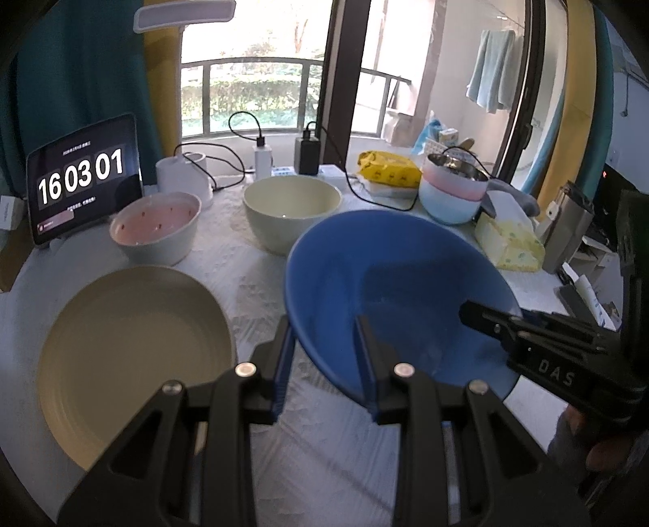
farther item, the pink-lined bowl at pixel (x=156, y=229) vs the spot at (x=255, y=403) - the pink-lined bowl at pixel (x=156, y=229)
depth at the spot at (x=338, y=279) - 7.0 in
farther from lens, the cream plate at pixel (x=134, y=357) or the spot at (x=119, y=247) - the spot at (x=119, y=247)
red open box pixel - no red open box in this image
the spot at (x=213, y=182) observed depth - 16.0 in
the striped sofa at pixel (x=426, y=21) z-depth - not in frame
